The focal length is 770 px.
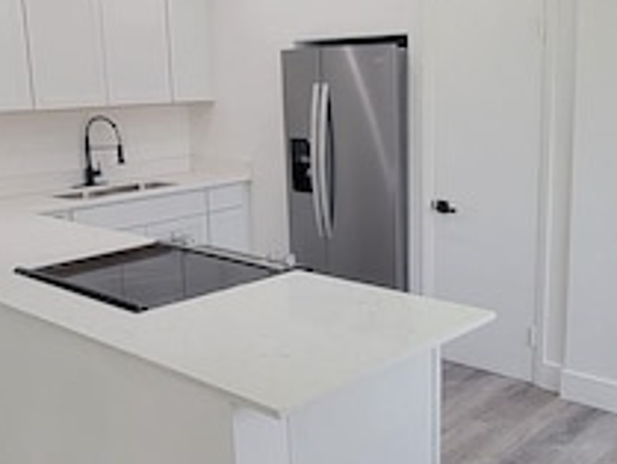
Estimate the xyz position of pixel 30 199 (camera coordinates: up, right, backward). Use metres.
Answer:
(0.19, -1.58, -4.55)

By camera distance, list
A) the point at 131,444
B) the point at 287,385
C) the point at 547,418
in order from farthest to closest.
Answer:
the point at 547,418, the point at 131,444, the point at 287,385

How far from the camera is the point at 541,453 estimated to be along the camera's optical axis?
3162mm

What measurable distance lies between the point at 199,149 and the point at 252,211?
26.5 inches

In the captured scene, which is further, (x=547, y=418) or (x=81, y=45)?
(x=81, y=45)

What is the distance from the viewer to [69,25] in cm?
445

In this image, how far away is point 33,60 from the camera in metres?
4.34

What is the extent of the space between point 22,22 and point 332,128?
1766 mm

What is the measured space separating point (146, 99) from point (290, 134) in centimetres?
97

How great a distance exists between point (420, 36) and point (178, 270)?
2.02m

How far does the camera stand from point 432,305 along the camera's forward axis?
2140 millimetres

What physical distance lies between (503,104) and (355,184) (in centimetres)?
97

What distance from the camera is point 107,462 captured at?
2123 mm

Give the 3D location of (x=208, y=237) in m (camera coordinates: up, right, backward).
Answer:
(-0.04, -0.61, -4.89)

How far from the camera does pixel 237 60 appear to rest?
197 inches

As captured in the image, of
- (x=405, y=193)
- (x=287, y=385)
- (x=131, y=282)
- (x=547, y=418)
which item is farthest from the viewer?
(x=405, y=193)

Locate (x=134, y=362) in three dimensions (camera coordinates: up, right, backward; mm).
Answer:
(-321, -423, -1941)

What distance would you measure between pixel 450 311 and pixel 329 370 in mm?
536

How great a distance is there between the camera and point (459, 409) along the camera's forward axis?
365 centimetres

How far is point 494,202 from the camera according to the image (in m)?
3.86

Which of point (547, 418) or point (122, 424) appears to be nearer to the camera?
point (122, 424)

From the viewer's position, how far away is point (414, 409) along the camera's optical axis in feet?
7.14
